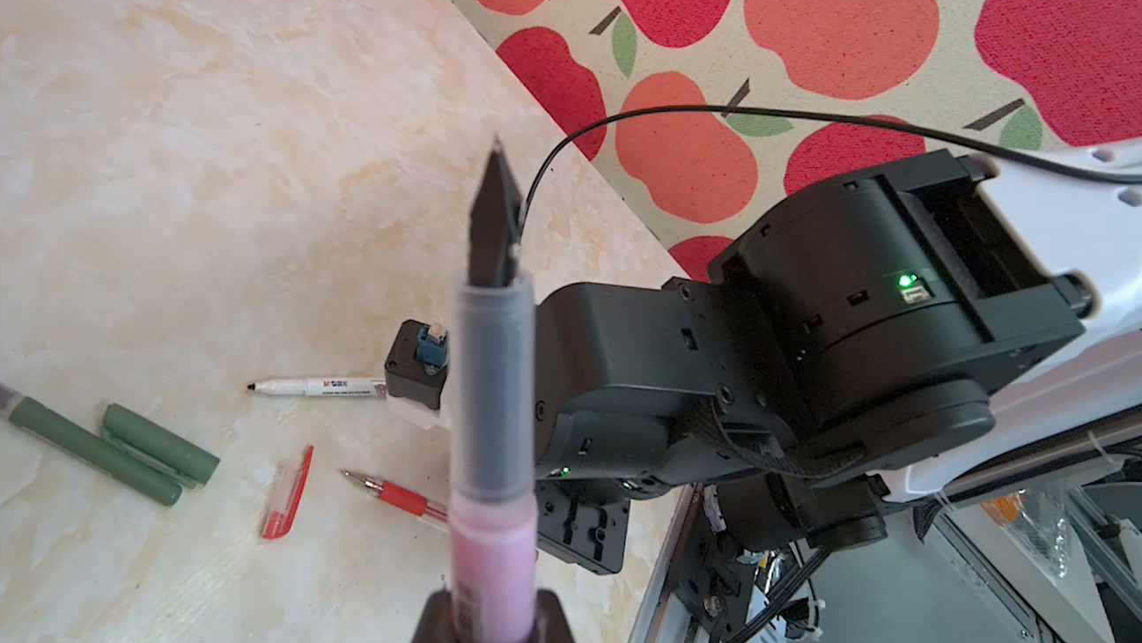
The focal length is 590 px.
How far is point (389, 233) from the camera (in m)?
0.463
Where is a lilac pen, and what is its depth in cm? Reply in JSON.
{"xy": [492, 509], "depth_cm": 7.5}
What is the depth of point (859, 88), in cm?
60.2
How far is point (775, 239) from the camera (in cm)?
21.1
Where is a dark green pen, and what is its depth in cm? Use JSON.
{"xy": [28, 414], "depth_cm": 26.8}
